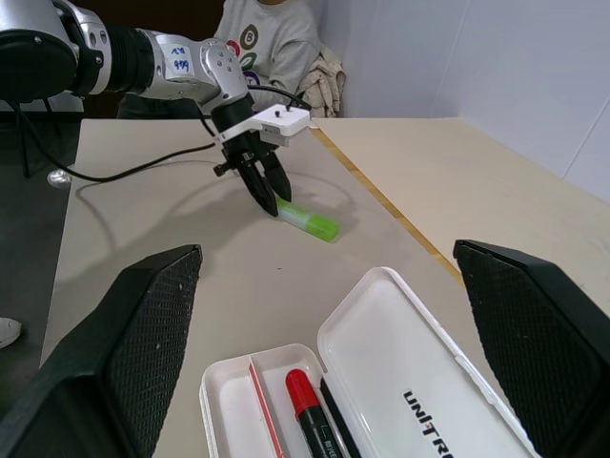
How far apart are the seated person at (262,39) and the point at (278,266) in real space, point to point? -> 1095 mm
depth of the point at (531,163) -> 710 mm
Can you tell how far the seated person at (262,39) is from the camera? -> 1246 mm
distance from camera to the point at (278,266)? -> 387 mm
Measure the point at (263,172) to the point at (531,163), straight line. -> 546 mm
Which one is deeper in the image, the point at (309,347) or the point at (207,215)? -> the point at (207,215)
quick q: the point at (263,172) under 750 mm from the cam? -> yes
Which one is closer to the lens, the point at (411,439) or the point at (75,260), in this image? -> the point at (411,439)
